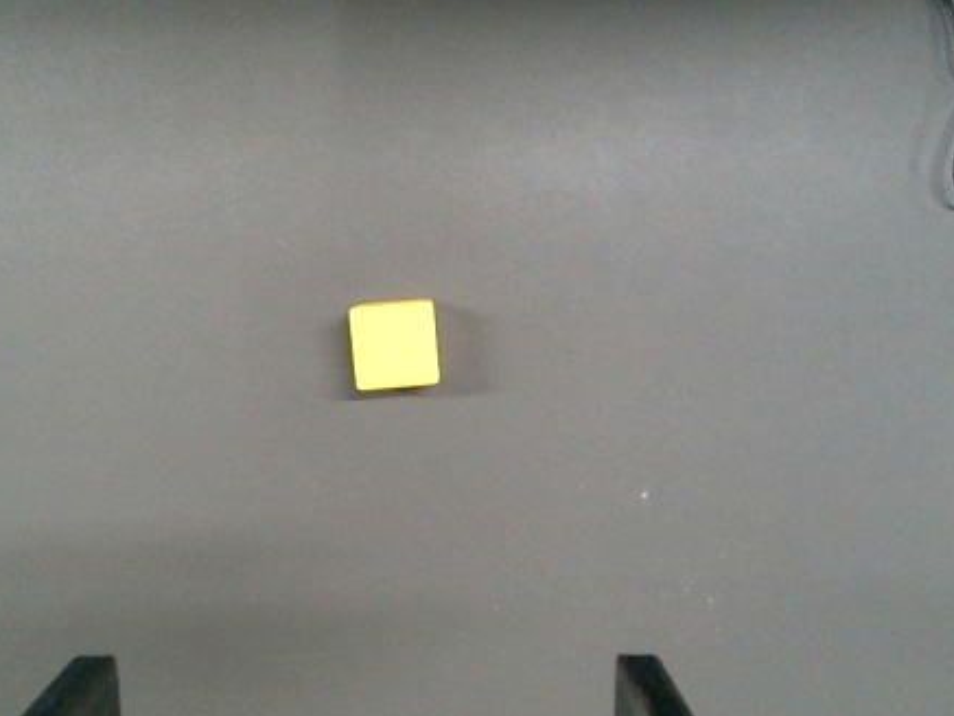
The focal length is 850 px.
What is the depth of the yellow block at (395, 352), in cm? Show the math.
True size ≈ 5.0 cm
Endpoints: (391, 303), (398, 388)
Size in pixels = √((398 - 391)² + (388 - 303)²) = 85 px
Distance = focal length × true size / size in pixels = 850 × 5.0 / 85 = 50.0 cm
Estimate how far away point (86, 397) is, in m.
0.565
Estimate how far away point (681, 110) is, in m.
0.535
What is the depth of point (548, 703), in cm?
58.5
